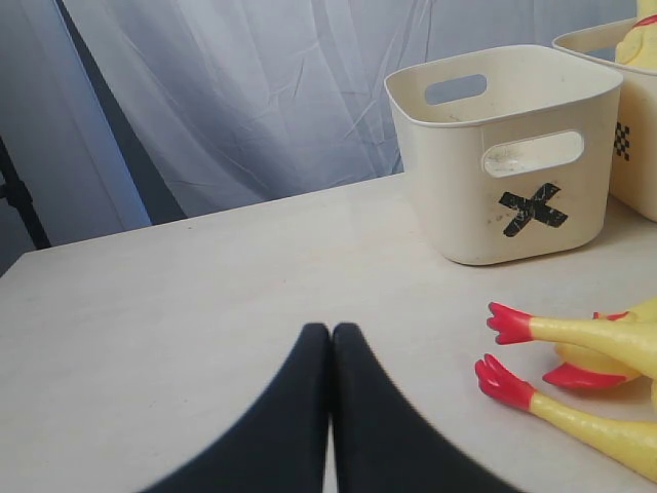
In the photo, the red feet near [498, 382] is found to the right of the gripper.
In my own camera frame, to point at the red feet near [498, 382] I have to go down.
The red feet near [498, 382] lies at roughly 12.7 in from the camera.
